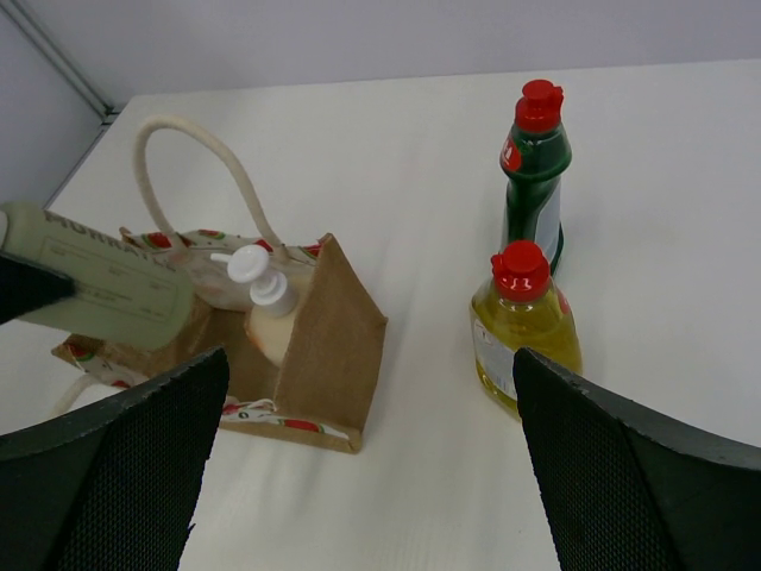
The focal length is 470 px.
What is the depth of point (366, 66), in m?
0.690
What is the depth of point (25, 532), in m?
0.063
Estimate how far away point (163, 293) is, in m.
0.334
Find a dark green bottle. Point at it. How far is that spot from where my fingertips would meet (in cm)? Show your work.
Where the fingertips would meet: pixel (368, 352), depth ≈ 14.9 cm
Dark green bottle: pixel (535, 157), depth ≈ 32.4 cm
Forward = object depth − fingertip depth = 32.4 − 14.9 = 17.5 cm
Right of the fingertips ≈ 11.2 cm
Down from the fingertips ≈ -11.2 cm
Straight-line distance = √(forward² + right² + down²) = √(17.5² + 11.2² + (-11.2)²) = 23.6 cm
